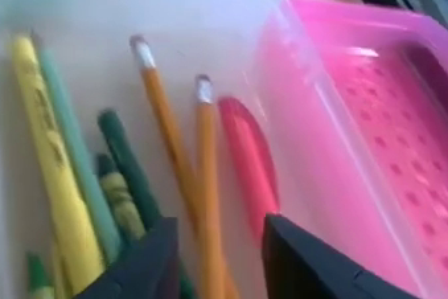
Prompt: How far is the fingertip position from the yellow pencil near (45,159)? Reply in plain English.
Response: The separation between the fingertips and the yellow pencil near (45,159) measures 7.2 centimetres.

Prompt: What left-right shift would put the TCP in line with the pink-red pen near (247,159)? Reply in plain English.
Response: The horizontal offset in the image from the tool tip to the pink-red pen near (247,159) is 1.7 centimetres right.

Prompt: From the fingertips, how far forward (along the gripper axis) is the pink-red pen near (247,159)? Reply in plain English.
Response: The forward offset of the pink-red pen near (247,159) from the gripper's fingertips along the approach axis is 6.8 centimetres.

